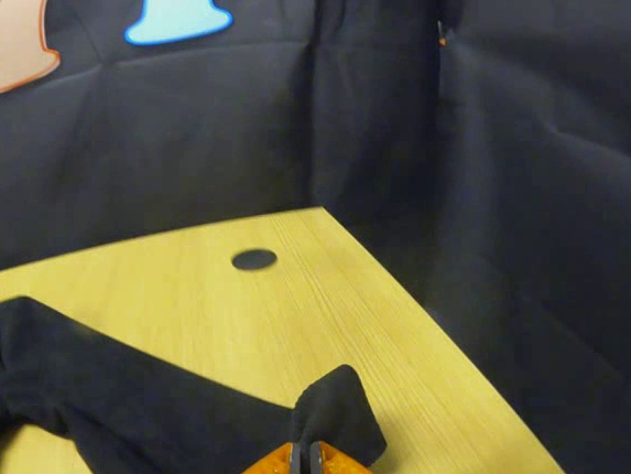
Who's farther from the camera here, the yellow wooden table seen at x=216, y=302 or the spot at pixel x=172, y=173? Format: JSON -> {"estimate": "spot at pixel x=172, y=173"}
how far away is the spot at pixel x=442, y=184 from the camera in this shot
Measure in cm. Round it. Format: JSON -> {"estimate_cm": 78}
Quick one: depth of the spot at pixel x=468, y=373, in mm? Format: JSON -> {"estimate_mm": 236}
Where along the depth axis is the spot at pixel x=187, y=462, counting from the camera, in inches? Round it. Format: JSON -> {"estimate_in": 6}
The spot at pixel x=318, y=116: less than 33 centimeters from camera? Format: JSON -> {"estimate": false}
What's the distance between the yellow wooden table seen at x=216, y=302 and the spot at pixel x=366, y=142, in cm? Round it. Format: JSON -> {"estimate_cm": 45}
